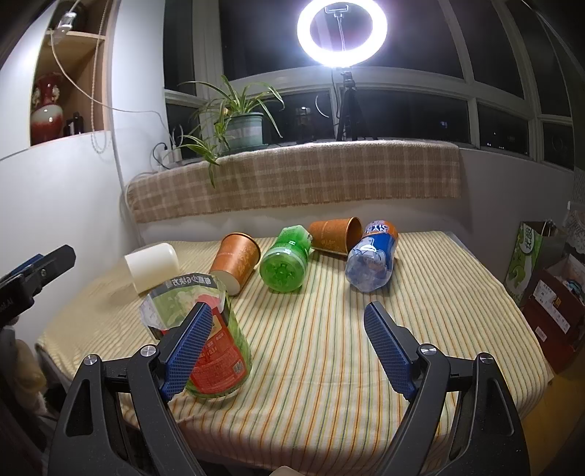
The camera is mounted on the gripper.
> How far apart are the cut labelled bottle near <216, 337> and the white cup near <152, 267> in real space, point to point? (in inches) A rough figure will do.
10 in
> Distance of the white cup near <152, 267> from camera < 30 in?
yes
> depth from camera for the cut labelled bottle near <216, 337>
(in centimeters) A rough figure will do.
16 cm
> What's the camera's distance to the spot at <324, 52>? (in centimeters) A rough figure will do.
43 cm
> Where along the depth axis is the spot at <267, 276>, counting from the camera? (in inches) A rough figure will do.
12 in
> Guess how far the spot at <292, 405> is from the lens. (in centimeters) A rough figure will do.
16 cm
